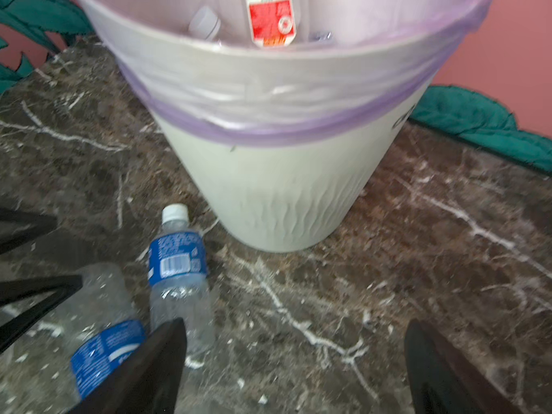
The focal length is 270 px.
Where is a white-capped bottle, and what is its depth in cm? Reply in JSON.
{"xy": [178, 256], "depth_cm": 30.1}
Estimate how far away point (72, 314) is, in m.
0.325
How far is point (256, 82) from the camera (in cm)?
11.2
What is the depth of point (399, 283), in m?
0.355
